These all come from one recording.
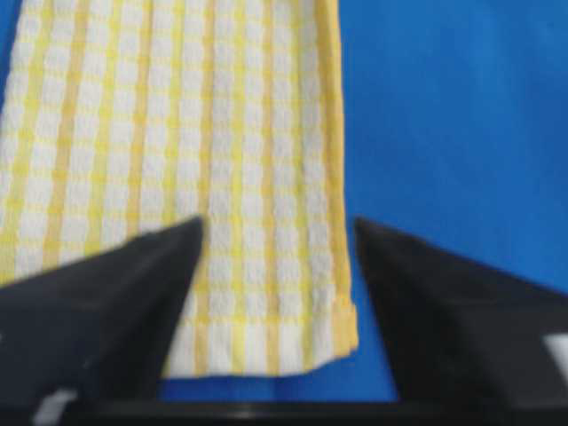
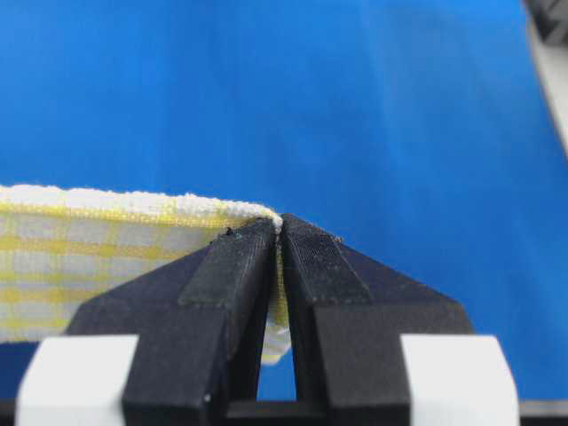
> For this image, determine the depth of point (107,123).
290 mm
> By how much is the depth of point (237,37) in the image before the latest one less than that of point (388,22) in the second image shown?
126 mm
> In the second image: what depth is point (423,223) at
303 mm
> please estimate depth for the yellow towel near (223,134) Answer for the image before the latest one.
234 mm
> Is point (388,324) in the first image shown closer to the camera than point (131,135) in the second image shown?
Yes
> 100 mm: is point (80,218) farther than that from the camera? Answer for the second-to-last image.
Yes
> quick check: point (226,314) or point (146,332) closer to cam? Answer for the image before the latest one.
Point (146,332)
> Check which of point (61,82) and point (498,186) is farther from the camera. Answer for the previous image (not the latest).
Point (498,186)
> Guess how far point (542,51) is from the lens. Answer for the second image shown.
394 mm
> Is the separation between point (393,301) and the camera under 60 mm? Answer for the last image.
No
